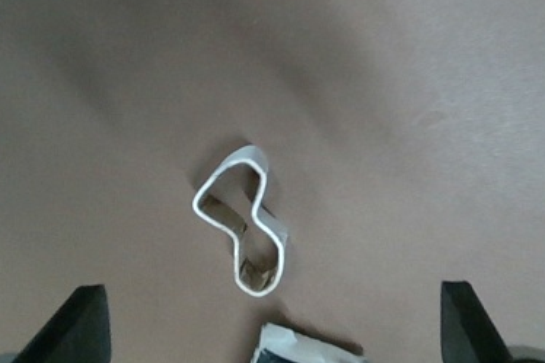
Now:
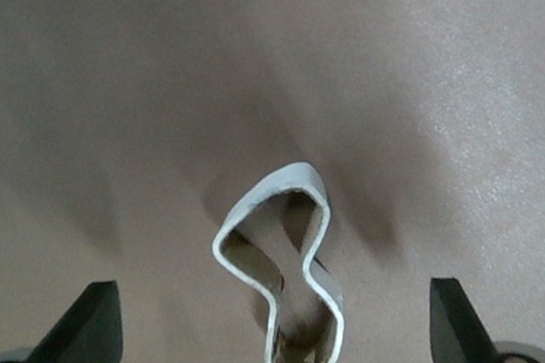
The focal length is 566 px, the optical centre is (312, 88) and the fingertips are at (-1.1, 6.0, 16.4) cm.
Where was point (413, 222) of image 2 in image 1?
[331, 178]
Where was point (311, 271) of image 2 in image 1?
[258, 216]
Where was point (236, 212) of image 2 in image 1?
[209, 180]
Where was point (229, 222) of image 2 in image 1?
[204, 187]
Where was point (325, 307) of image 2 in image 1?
[270, 239]
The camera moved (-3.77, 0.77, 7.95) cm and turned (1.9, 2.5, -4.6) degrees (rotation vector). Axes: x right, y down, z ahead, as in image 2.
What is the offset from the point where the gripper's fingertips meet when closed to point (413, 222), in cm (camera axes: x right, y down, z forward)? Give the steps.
Match in image 1: (331, 178)
Lens distortion: small
Without the rotation = (331, 178) rotated by (-1.9, -2.5, 4.6) degrees = (298, 198)
Parallax in x = 298 − 413 = -115 px
Pixels from centre = 298 − 312 = -14 px
Depth = (focal length × move right − pixels from centre × move ahead) / parallax = (566 × (-3.77) − (-14) × 7.95) / (-115) = (-2133.82 − (-111.3)) / (-115) = -2022.52 / (-115) = 17.6 cm
Right of the camera = (x − centre x) × depth / focal length = (413 − 312) × 17.6 / 566 = 3.1 cm
Down from the camera = (y − centre y) × depth / focal length = (222 − 88) × 17.6 / 566 = 4.2 cm
From the fingertips = (right, down, depth) − fingertips = (3.1, 4.2, 17.6) − (-1.1, 6.0, 16.4) = (4.2, -1.8, 1.2) cm
Between the fingers? maybe
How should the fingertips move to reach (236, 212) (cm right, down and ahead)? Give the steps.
Match in image 1: (209, 180)
Lens distortion: small
Without the rotation = (209, 180) rotated by (-1.9, -2.5, 4.6) degrees = (175, 191)
Parallax in x = 175 − 236 = -61 px
Pixels from centre = 175 − 312 = -137 px
Depth = (focal length × move right − pixels from centre × move ahead) / parallax = (566 × (-3.77) − (-137) × 7.95) / (-61) = (-2133.82 − (-1089.15)) / (-61) = -1044.67 / (-61) = 17.1 cm
Right of the camera = (x − centre x) × depth / focal length = (236 − 312) × 17.1 / 566 = -2.3 cm
Down from the camera = (y − centre y) × depth / focal length = (212 − 88) × 17.1 / 566 = 3.7 cm
From the fingertips = (right, down, depth) − fingertips = (-2.3, 3.7, 17.1) − (-1.1, 6.0, 16.4) = (-1.2, -2.3, 0.7) cm
Between the fingers? no
